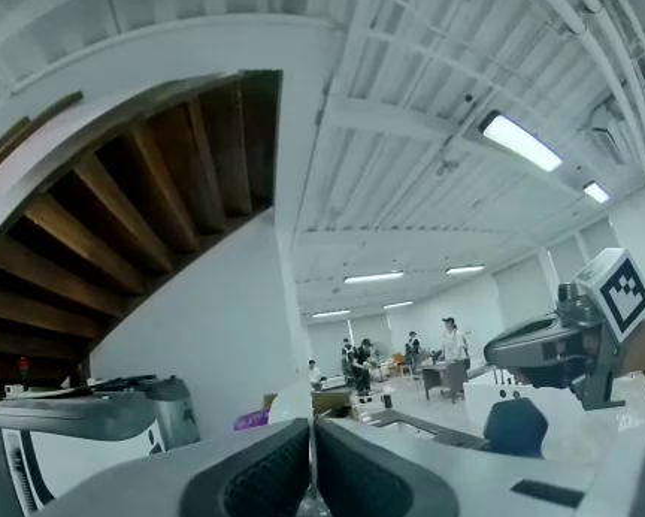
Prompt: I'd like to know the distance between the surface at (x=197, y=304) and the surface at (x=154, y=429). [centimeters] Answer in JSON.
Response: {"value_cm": 118}

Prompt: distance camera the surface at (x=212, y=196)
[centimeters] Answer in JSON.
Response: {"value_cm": 146}

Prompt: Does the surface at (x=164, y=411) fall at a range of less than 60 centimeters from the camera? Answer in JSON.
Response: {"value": false}

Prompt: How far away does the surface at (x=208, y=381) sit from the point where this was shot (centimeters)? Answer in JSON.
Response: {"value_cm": 138}

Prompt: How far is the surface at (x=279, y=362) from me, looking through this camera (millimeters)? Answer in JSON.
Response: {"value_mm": 1614}

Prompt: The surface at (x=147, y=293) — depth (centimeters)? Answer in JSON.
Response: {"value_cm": 150}

